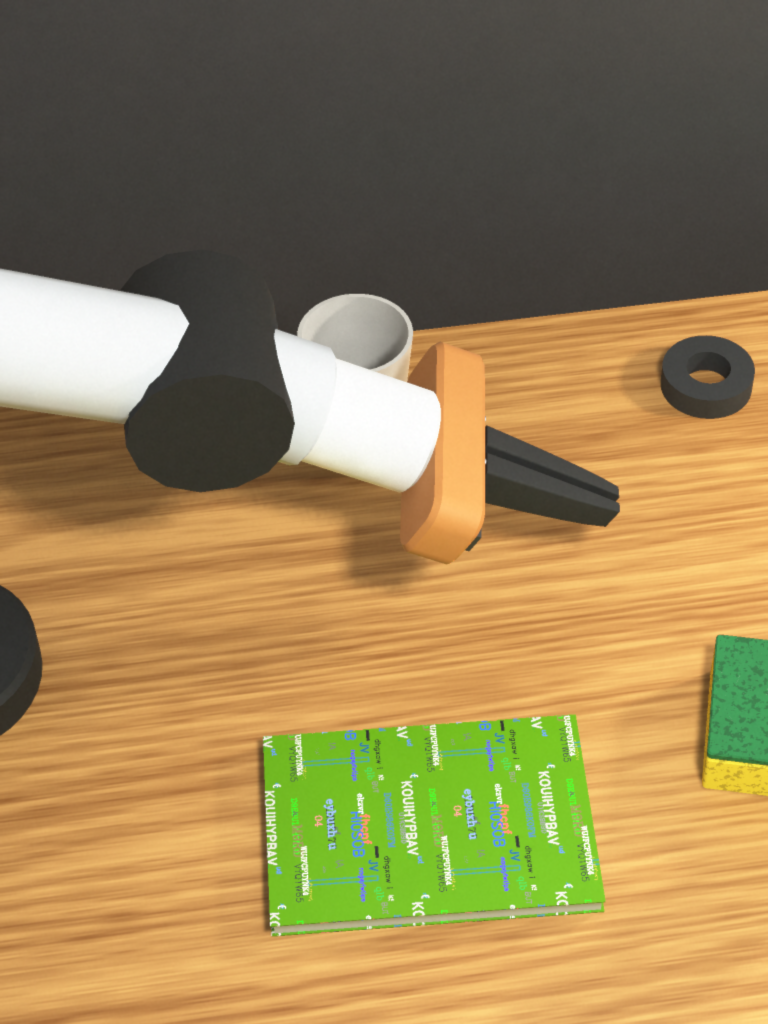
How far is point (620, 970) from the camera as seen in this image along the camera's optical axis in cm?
118.3

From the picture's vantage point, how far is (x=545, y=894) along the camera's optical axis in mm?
1202

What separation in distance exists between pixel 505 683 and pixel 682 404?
0.27 metres

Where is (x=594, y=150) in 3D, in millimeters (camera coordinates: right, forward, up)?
(176, 1713, 303)

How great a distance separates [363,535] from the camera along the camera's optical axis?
1402 mm

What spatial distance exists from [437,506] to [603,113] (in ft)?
1.97

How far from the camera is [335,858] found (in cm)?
122.2

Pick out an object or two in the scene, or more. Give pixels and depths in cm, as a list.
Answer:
- book (429,826): 123.5 cm

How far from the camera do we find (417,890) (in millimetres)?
1206

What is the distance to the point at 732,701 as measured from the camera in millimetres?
1257

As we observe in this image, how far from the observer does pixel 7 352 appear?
3.595 ft

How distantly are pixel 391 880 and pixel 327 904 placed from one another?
0.134 feet

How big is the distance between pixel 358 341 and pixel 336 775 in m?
0.32

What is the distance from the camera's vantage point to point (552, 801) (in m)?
1.24

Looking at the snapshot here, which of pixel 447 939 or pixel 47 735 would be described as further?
pixel 47 735

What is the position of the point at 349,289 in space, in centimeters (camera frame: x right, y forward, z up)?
(-3.0, 179.3, 19.5)

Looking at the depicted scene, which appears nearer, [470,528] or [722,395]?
[470,528]

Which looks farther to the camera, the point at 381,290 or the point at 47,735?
the point at 381,290
